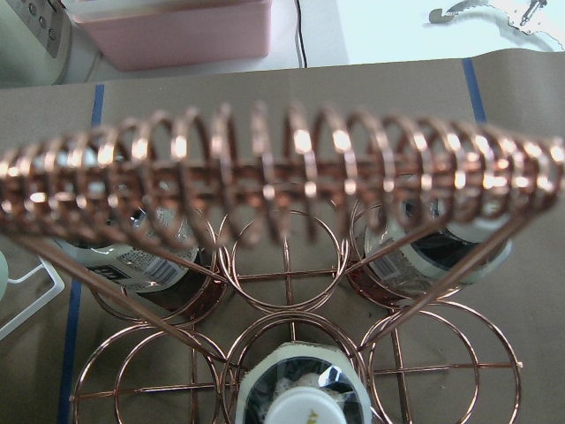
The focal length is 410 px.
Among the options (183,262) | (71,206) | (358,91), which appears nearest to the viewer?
(71,206)

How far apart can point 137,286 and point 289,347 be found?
11.4cm

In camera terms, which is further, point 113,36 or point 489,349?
point 113,36

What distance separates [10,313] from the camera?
371mm

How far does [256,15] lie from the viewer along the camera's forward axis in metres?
0.498

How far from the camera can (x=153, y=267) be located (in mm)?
232

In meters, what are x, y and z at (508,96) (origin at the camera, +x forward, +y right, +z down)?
(0.425, 0.234, -0.122)

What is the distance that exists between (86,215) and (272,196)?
0.042m

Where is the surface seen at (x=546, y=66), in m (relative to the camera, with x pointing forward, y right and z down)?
(0.434, 0.280, -0.157)

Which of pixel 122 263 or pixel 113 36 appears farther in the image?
pixel 113 36

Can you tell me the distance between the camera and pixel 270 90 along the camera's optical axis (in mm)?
440

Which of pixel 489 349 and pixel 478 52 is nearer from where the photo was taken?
pixel 489 349

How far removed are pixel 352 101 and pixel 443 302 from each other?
22.1cm

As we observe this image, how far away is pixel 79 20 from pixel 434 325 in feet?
1.662

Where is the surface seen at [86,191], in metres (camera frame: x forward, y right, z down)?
(0.093, -0.045, -0.005)

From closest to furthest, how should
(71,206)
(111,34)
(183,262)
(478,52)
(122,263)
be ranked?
(71,206) → (183,262) → (122,263) → (111,34) → (478,52)

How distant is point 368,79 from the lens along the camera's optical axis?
439 millimetres

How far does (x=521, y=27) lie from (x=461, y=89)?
0.234 m

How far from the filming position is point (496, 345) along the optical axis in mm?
349

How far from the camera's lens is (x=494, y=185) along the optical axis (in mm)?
103

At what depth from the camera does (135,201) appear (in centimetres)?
9.6

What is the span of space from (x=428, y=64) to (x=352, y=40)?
172mm

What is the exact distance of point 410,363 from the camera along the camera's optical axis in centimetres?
34.7
